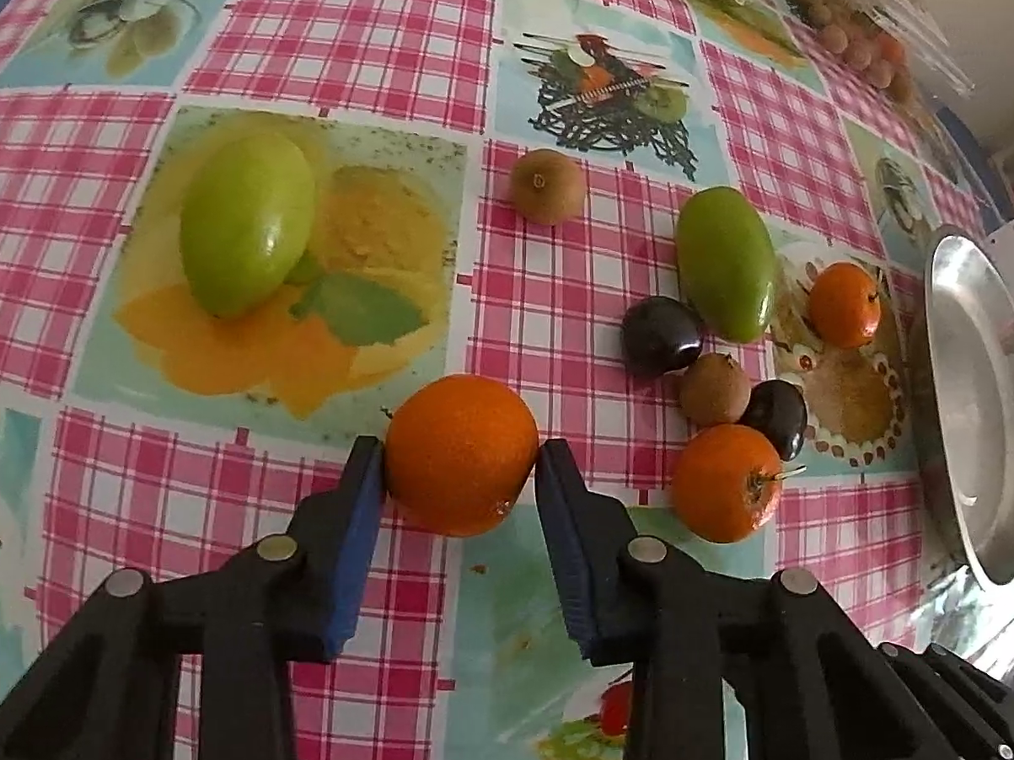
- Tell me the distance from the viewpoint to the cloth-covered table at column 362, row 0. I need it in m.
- Somewhere near 0.204 m.
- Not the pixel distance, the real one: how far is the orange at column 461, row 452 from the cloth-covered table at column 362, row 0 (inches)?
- It comes to 8.0 in.
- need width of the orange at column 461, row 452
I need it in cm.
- Around 3.4 cm across.
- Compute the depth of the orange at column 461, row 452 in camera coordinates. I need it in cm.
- About 10.9 cm from the camera.
